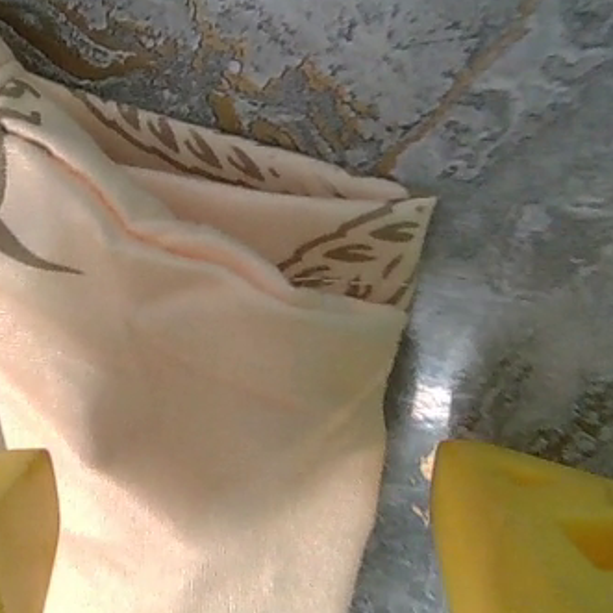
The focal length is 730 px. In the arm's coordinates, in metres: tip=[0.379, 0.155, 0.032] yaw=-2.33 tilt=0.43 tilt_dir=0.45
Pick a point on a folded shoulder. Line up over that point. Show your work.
Folded shoulder: at (178, 375)
Spot straight below the gripper: (262, 455)
Gap right in the image ≈ -0.012 m
Gap up in the image ≈ 0.011 m
Image right, in the arm's axes = (cos(yaw), sin(yaw)) = (cos(-2.33), sin(-2.33)) = (-0.688, -0.725)
Image up, in the arm's axes = (-sin(yaw), cos(yaw)) = (0.725, -0.688)
Move = gap right × image right + gap up × image up = -0.012 × (-0.688, -0.725) + 0.011 × (0.725, -0.688) = (0.016, 0.001) m
New position = tip + move = (0.379, 0.155) + (0.016, 0.001) = (0.395, 0.156) m
Distance to move = √(0.016² + 0.001²) = 0.016 m
Lined up before the move (within 0.02 m)? 0.016 < 0.02, so yes
